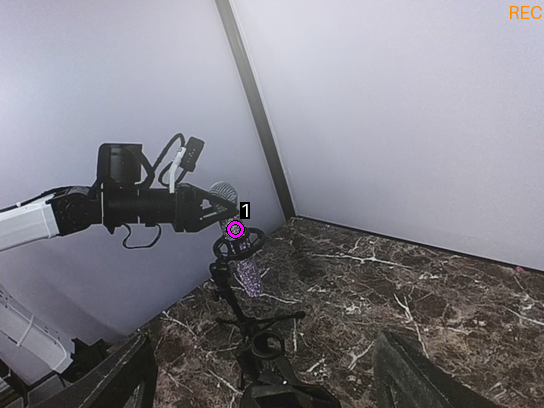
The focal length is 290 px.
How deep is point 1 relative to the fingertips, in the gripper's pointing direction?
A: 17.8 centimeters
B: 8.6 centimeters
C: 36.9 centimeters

C

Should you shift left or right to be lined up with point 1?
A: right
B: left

B

